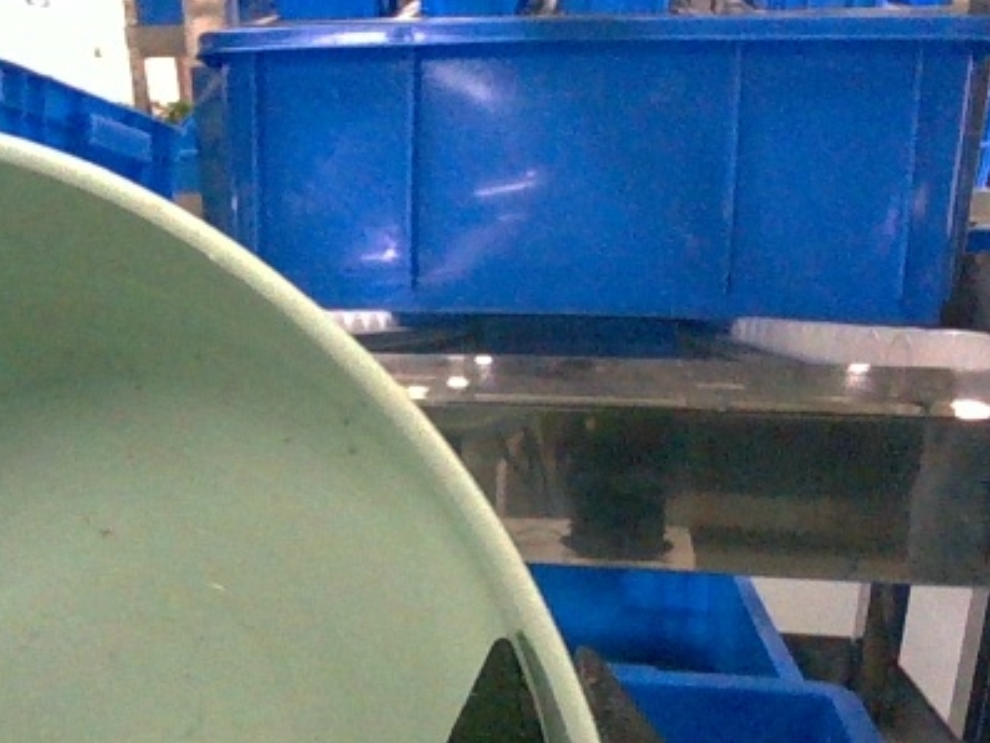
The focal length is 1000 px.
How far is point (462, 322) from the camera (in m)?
0.658
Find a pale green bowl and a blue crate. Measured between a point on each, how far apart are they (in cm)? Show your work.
Pale green bowl: pixel (76, 602), depth ≈ 11.3 cm
Blue crate: pixel (669, 165), depth ≈ 61.2 cm
Difference across the image ≈ 26.0 cm
Depth difference = 61.2 - 11.3 = 49.9 cm
Total distance = sqrt(difference across the image^2 + depth difference^2) = sqrt(26.0^2 + 49.9^2) = 56.3 cm
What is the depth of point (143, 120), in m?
0.854
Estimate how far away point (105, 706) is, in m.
0.113
